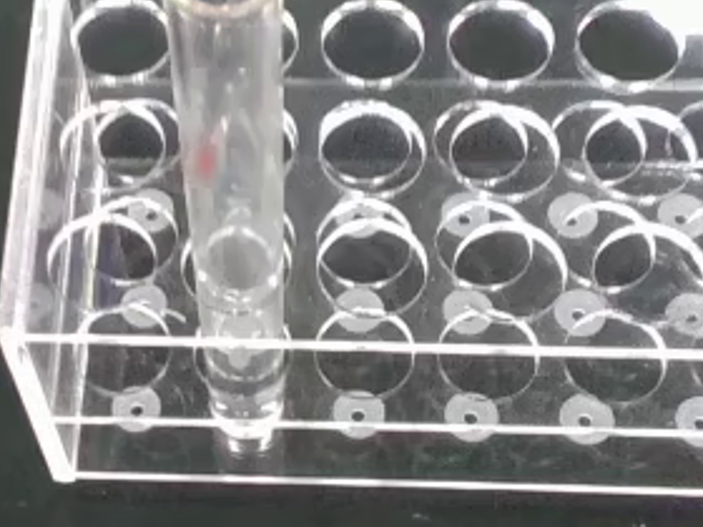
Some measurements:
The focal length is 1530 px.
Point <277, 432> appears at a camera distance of 327 millimeters.
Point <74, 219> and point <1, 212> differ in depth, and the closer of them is point <74, 219>.
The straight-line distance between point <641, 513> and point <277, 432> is 77 millimeters.
